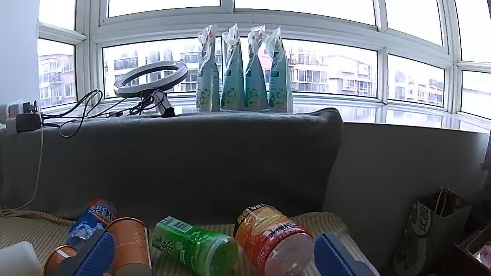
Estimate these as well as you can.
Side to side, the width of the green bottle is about 5.5 centimetres.
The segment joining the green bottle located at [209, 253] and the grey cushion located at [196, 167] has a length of 21.2 centimetres.
